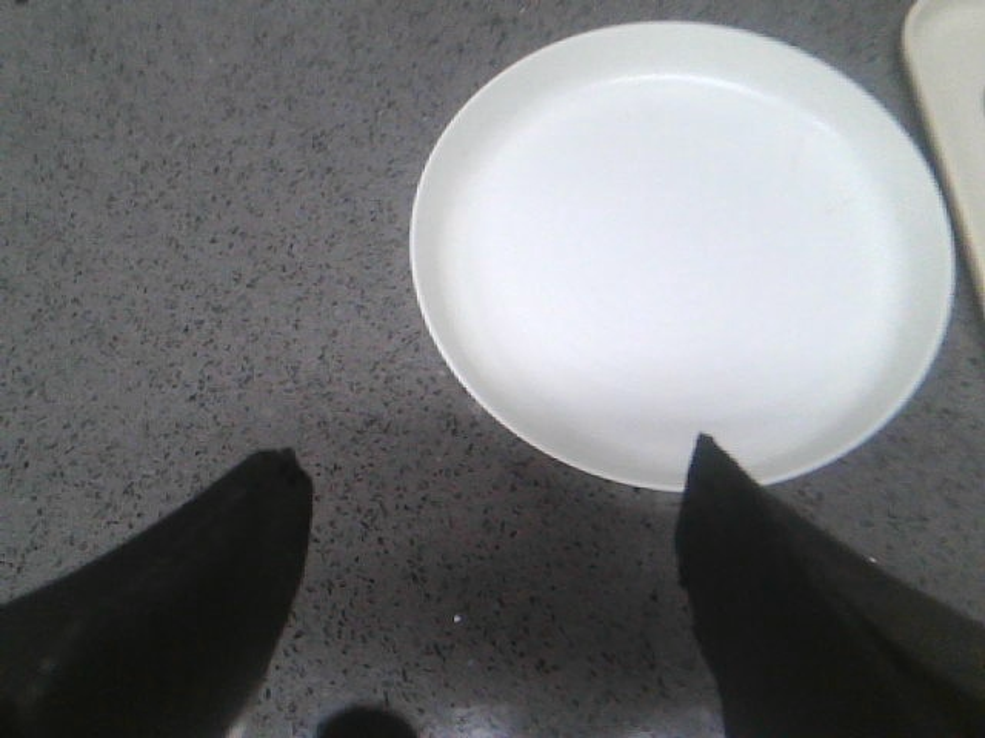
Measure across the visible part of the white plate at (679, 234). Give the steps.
Real size ≈ 19.1 cm
Edges: (414, 277), (949, 232)
Size in pixels = √((949 − 414)² + (277 − 232)²) = 537 px
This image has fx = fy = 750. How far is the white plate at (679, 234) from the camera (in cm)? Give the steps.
Depth = focal length × real size / size in pixels = 750 × 19.1 / 537 = 26.7 cm
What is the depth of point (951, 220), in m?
0.281
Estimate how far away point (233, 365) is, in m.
0.284
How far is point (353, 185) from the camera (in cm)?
31.1
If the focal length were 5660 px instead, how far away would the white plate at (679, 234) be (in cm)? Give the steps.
Depth = focal length × real size / size in pixels = 5660 × 19.1 / 537 = 201.3 cm
